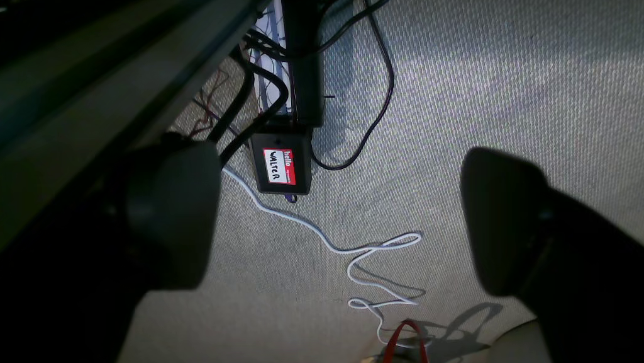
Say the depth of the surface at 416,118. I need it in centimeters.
66.8
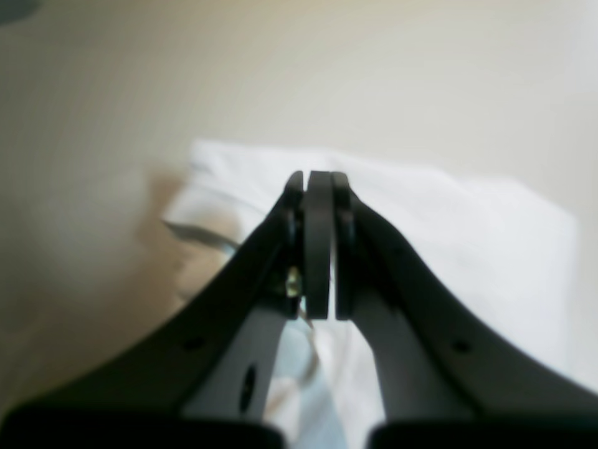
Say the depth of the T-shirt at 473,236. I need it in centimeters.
24.2
